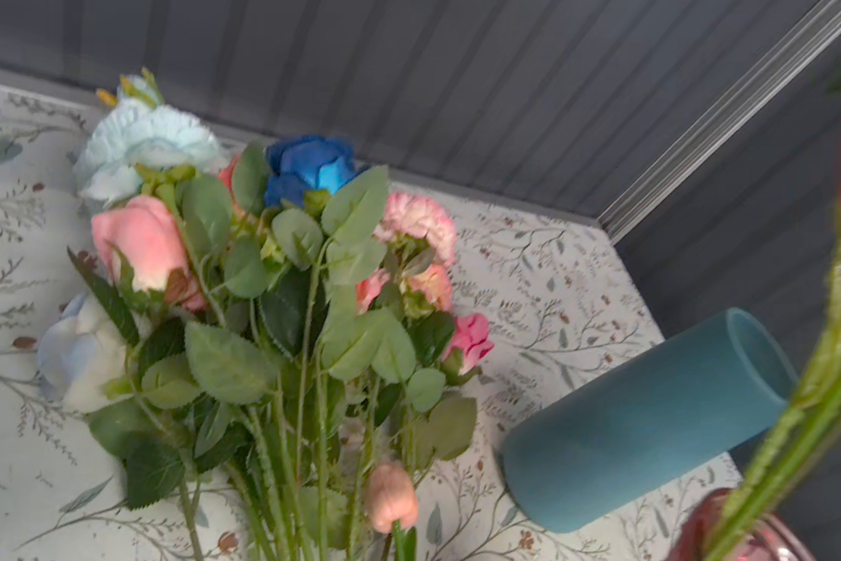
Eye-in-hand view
If you nudge a selection box from the blue cup to the dark blue rose located at x=309, y=162 on this image using arrow keys, do you press right or left? -> Left.
Sliding the blue cup toward the dark blue rose located at x=309, y=162? Push it right or left, as the camera sees it? -> Left.
